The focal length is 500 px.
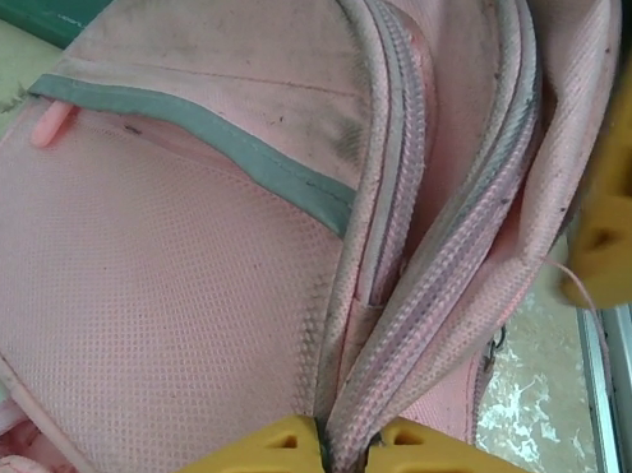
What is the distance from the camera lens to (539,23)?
0.092 meters

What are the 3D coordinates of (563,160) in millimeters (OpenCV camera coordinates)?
(40, -13, 80)

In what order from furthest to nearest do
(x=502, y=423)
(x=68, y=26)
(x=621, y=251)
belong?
(x=68, y=26) > (x=502, y=423) > (x=621, y=251)

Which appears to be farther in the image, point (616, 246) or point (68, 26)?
point (68, 26)

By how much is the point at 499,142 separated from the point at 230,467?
0.066m

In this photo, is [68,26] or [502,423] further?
[68,26]

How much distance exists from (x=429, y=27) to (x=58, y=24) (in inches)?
16.16

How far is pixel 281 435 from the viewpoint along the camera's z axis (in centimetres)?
8.1

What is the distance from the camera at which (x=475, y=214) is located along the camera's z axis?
80mm

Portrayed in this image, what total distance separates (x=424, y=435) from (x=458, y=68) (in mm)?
74

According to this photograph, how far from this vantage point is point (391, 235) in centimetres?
9.1

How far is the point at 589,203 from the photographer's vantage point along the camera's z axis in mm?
82

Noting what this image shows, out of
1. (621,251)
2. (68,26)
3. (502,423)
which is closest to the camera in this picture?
(621,251)

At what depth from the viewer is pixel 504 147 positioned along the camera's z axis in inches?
3.24

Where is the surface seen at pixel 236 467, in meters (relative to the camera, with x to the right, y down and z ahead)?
(-0.011, 0.033, 0.071)

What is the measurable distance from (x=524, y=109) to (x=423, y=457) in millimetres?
59

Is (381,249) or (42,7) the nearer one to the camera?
(381,249)

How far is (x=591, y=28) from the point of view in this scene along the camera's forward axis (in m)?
0.082

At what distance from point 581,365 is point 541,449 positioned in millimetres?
65

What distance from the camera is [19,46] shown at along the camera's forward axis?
0.441 meters

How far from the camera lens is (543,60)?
0.089m

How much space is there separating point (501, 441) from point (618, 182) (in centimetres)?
24.2

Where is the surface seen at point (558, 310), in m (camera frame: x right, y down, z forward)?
(0.164, 0.050, 0.329)
